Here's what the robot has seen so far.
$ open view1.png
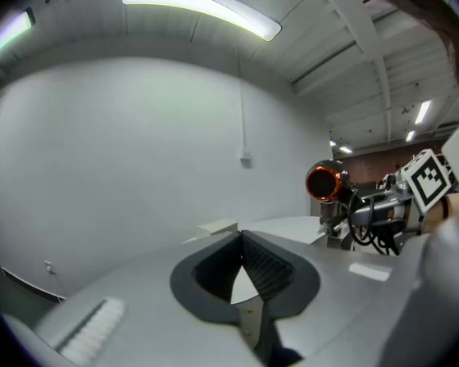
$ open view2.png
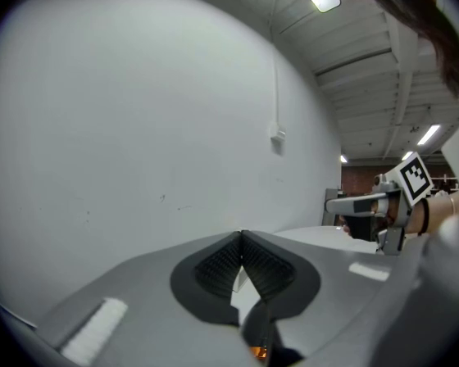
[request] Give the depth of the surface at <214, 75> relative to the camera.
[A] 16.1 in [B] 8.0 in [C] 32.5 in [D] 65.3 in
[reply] A
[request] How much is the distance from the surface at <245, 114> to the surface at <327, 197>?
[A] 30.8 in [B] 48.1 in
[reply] B
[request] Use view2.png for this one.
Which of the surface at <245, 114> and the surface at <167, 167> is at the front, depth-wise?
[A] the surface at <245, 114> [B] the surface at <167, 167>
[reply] B
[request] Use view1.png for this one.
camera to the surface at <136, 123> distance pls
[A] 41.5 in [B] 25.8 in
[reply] B
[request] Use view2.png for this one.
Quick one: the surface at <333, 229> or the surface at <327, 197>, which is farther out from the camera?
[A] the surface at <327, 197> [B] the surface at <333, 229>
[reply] A
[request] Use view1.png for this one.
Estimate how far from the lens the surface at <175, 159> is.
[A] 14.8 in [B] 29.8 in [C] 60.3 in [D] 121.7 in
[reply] B
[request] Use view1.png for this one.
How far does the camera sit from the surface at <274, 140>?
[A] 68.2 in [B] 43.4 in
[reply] B
